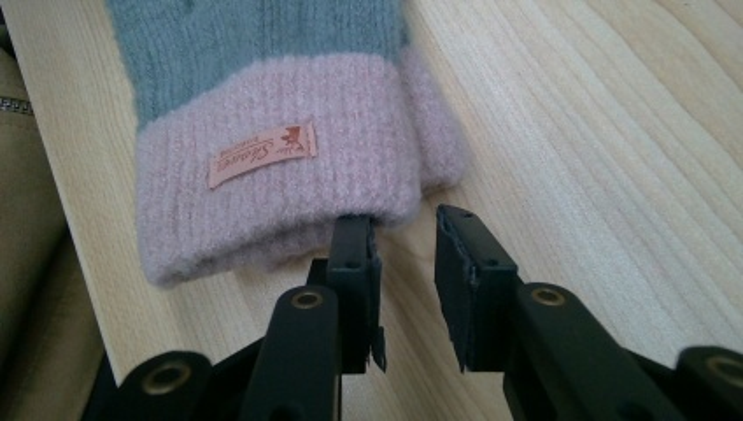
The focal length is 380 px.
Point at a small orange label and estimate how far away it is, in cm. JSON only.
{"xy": [261, 155], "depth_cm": 11.2}
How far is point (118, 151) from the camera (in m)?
0.15
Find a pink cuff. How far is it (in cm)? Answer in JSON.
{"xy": [279, 176], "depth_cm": 11.0}
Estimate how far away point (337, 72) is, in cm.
12.1
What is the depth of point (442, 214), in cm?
9.5
